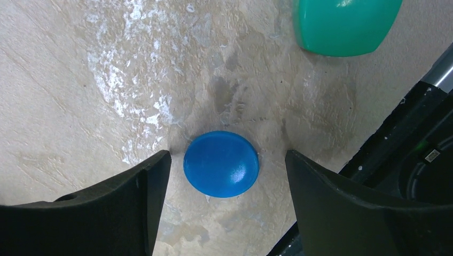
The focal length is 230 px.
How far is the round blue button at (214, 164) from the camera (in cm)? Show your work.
Real size ~ 4.9 cm
Endpoints: (183, 164), (258, 164)
Size in pixels = 258 - 183 = 75 px
Distance = focal length * real size / size in pixels = 230 * 4.9 / 75 = 15.0 cm
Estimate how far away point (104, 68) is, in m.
0.133
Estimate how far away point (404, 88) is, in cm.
13.0
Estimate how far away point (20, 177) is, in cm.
17.1
